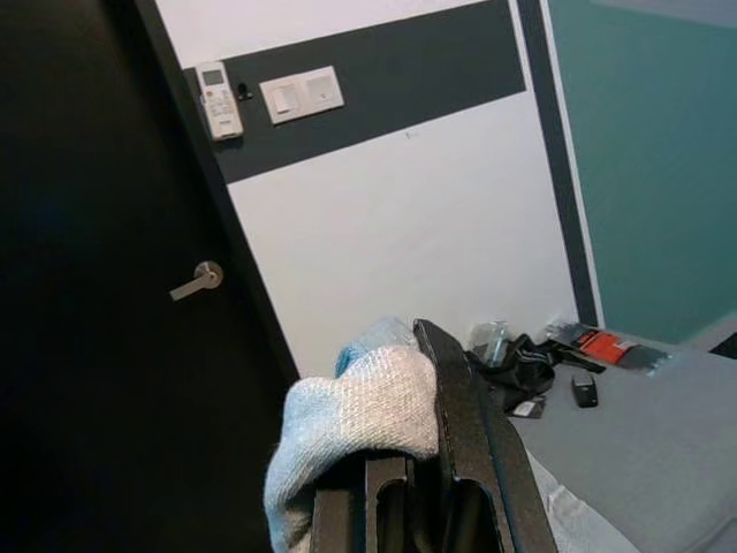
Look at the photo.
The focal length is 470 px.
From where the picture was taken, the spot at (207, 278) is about 96.5 centimeters away.
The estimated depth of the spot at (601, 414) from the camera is 93.1 centimeters.
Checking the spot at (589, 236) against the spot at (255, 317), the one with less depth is the spot at (255, 317).
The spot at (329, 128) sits 97.6 centimeters from the camera.
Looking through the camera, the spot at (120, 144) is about 87.2 centimeters away.
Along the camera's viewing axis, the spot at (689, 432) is 83.4 centimeters out.
